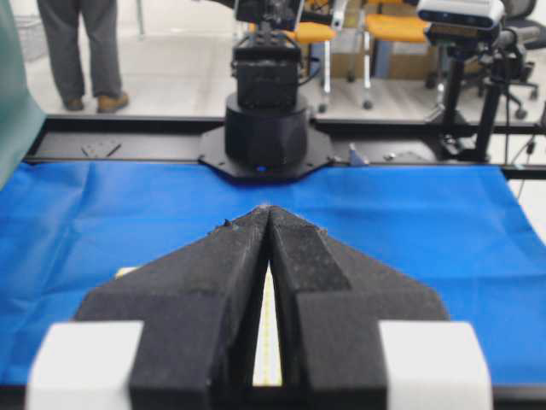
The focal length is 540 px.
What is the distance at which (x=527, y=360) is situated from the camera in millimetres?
495

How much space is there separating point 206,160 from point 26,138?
0.25m

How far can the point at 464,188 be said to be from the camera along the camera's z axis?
754mm

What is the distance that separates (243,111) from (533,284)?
16.24 inches

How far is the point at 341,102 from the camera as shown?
3325 millimetres

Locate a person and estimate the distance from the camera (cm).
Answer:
(67,48), 256.9 cm

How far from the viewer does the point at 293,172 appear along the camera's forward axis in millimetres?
766

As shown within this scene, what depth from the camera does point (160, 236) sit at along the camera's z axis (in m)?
0.67

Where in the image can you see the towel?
[268, 341]

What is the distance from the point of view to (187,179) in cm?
78.1

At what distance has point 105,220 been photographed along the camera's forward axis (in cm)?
69.1

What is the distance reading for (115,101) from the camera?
9.330ft

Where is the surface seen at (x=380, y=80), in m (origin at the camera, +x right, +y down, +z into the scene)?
(0.803, -0.826, 3.705)

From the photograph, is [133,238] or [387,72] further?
[387,72]

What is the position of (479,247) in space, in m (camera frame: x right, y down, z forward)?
(0.255, 0.054, 0.639)

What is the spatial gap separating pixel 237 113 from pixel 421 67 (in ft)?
10.63

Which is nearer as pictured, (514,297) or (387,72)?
(514,297)

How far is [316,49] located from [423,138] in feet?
8.66

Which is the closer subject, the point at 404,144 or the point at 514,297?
the point at 514,297
